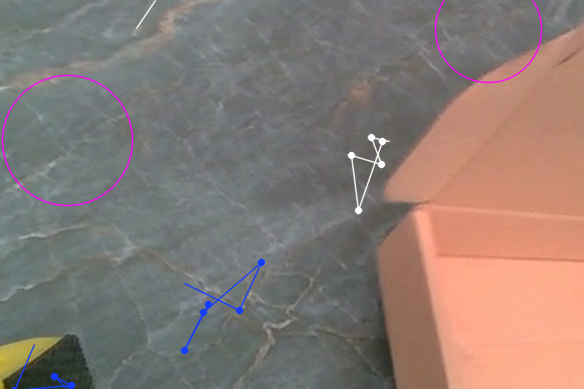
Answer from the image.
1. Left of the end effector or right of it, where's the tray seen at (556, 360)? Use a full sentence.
To grasp the tray seen at (556, 360), the jaws have to slide right.
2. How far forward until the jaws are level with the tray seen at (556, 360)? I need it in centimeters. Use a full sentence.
The along-axis distance from the fingertips to the tray seen at (556, 360) works out to 14.0 cm.
